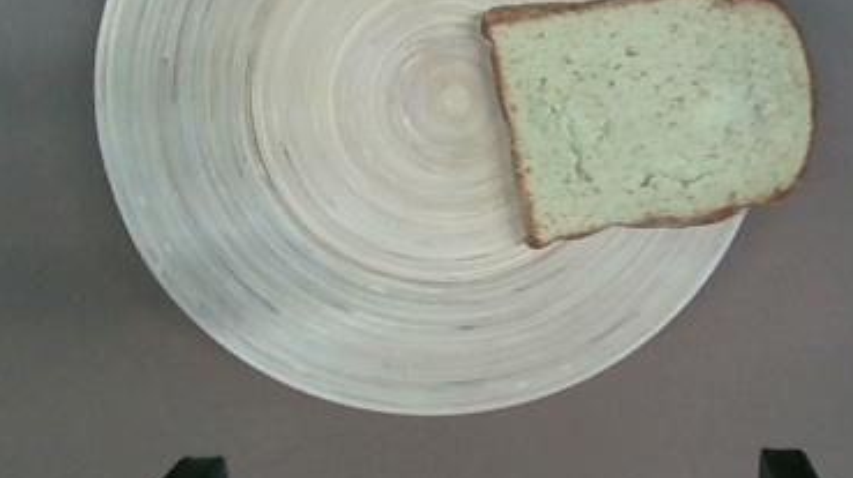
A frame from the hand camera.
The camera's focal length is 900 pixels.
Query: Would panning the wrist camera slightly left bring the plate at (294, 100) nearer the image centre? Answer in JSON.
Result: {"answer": "yes"}
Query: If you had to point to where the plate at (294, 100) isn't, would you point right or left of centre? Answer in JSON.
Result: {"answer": "right"}
